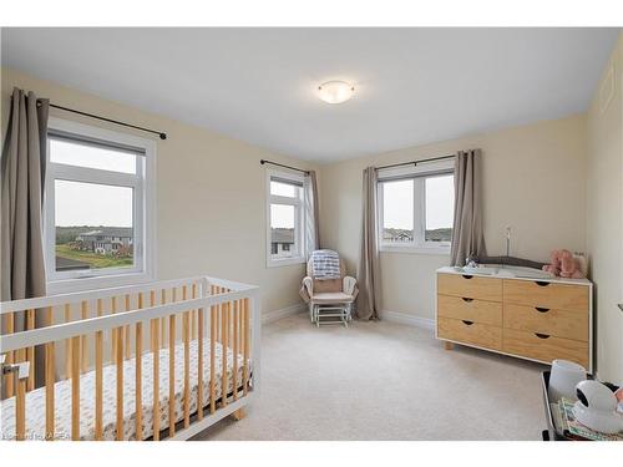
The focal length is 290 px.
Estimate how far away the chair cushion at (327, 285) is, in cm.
394.1
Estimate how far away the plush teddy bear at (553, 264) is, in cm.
252.7
